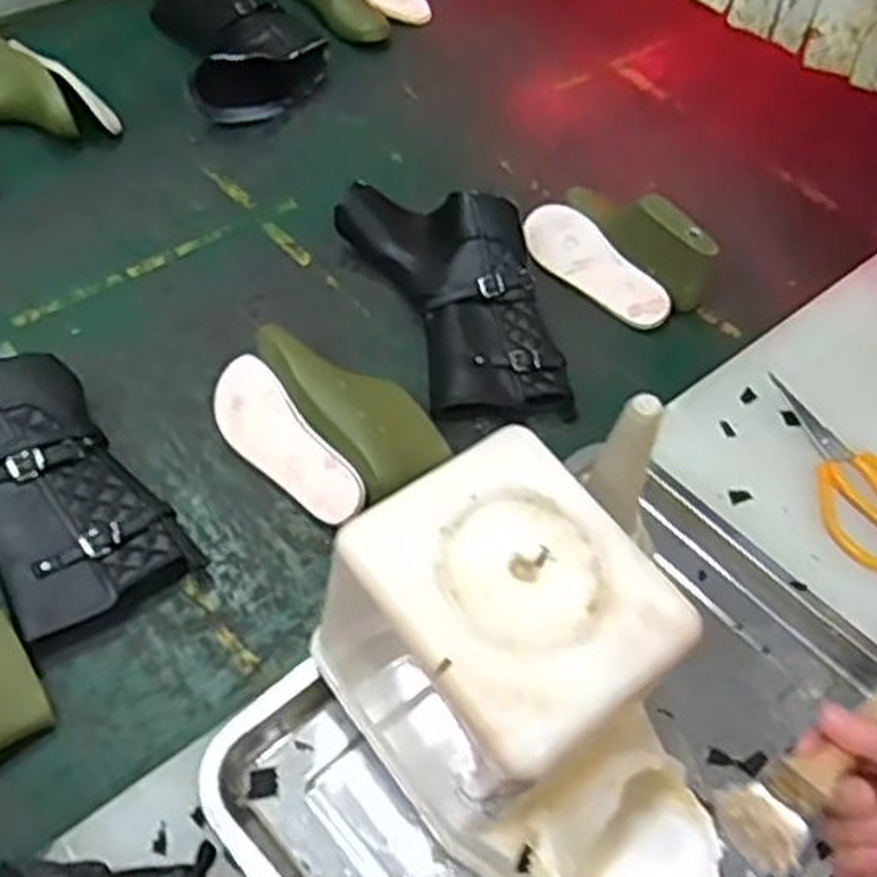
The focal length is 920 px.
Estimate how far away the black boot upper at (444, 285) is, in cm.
82.8
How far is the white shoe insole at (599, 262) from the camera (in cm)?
90.2
